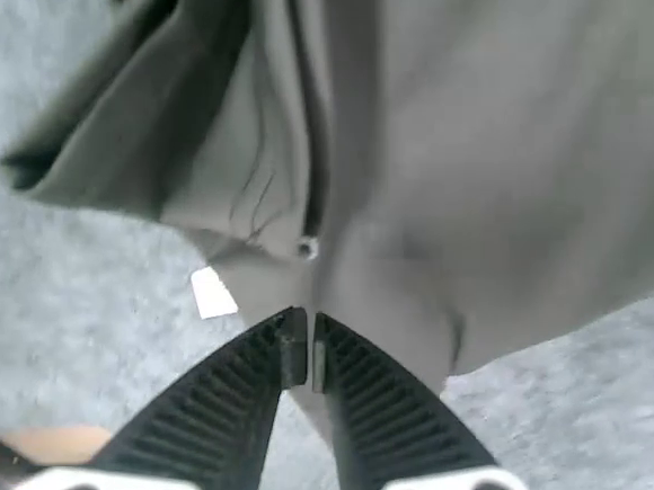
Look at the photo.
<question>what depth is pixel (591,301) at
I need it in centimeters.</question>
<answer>I'd say 18.1 centimeters.</answer>
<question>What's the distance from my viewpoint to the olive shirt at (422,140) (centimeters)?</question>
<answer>Roughly 15.9 centimeters.</answer>
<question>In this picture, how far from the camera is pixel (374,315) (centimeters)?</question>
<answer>The depth is 18.1 centimeters.</answer>
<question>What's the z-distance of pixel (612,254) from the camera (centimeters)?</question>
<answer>Pixel (612,254) sits about 17.4 centimeters away.</answer>
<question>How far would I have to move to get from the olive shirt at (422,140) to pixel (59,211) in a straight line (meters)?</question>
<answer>They're about 0.129 meters apart.</answer>
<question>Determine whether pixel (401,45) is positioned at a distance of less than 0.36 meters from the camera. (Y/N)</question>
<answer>Y</answer>
